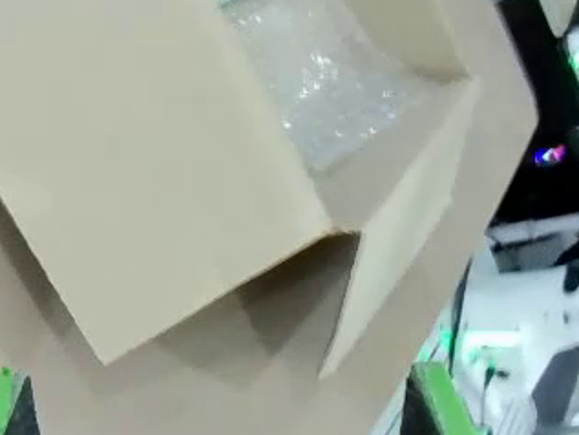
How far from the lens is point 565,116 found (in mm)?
1958

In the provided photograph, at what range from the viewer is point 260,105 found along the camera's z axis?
30.2 cm

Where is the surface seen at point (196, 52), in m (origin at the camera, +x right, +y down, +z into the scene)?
(-0.041, -0.074, 0.288)

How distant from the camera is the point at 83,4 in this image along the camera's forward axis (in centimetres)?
26.9

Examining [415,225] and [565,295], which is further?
[565,295]

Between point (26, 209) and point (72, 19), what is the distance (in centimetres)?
8.6

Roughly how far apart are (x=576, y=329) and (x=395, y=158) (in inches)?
22.80

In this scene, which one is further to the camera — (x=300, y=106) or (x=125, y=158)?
(x=300, y=106)

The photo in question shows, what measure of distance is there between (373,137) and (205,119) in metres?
0.19

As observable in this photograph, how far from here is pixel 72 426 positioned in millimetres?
303

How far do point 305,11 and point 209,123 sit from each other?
24.3 centimetres

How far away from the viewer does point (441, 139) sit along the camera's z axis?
1.421ft

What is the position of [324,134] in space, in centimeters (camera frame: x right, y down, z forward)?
(2.5, -5.9, 47.1)

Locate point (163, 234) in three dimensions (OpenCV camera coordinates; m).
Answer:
(-0.057, 0.008, 0.295)

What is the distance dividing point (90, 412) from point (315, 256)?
8.30 inches

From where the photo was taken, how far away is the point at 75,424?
306 mm

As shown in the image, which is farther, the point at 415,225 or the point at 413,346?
the point at 413,346

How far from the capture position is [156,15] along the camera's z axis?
280 mm

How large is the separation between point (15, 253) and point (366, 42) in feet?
1.12

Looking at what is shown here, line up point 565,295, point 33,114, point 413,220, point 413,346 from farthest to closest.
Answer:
point 565,295 → point 413,346 → point 413,220 → point 33,114

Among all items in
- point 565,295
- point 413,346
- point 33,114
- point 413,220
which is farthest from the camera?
point 565,295

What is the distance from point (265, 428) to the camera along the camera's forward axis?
40.7cm

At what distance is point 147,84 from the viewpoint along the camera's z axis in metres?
0.28
